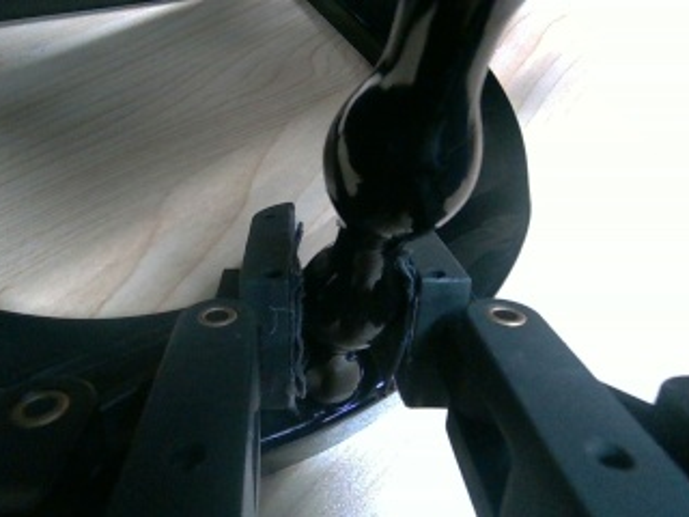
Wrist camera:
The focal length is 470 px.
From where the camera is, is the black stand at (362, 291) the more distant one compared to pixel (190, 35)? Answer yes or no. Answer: No
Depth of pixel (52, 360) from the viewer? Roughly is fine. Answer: 9 centimeters
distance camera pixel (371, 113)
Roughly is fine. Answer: 6 centimeters
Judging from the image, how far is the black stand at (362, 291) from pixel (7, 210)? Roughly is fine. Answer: 11 centimeters
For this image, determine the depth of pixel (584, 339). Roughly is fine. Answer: 14 centimeters
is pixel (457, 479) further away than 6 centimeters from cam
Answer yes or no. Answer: Yes
